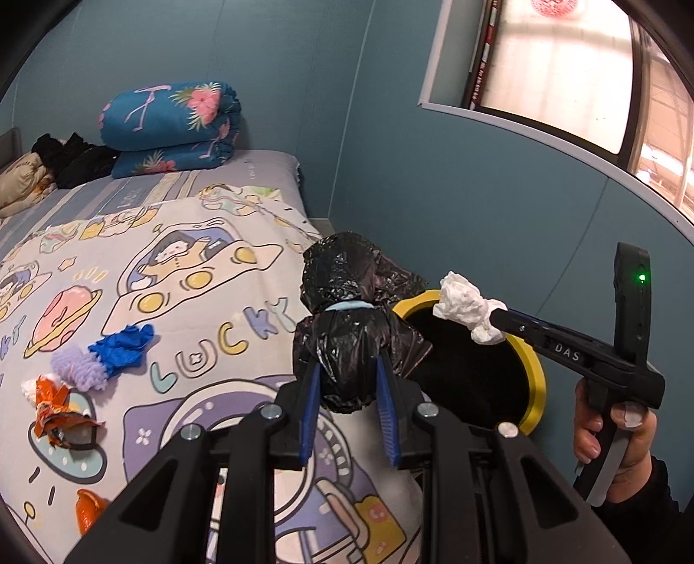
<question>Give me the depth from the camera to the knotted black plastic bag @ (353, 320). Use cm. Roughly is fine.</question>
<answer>Close to 13 centimetres.</answer>
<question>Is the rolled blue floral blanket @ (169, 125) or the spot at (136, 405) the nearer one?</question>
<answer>The spot at (136, 405) is the nearer one.</answer>
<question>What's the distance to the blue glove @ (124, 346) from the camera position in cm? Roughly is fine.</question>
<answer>It's roughly 24 centimetres from the lens.</answer>
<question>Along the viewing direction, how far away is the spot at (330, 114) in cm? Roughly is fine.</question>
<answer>The spot at (330, 114) sits about 133 centimetres away.</answer>
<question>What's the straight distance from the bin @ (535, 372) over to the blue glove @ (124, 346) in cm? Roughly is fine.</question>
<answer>Straight line: 58 centimetres.</answer>
